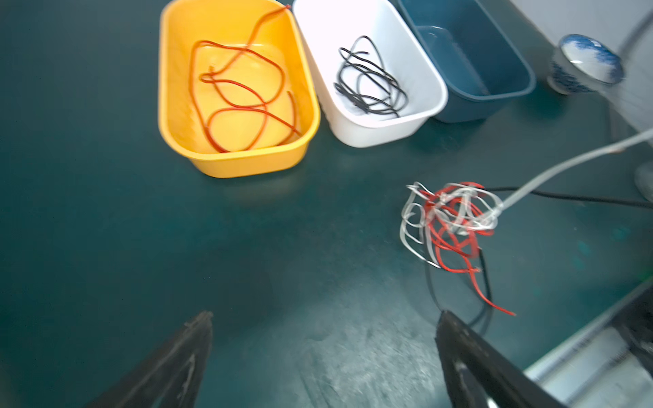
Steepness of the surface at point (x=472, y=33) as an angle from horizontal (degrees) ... 84
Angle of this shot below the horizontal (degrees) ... 67
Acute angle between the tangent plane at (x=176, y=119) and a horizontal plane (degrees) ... 84
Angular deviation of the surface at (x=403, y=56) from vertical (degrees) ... 8
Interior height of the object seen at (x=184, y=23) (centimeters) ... 6.4
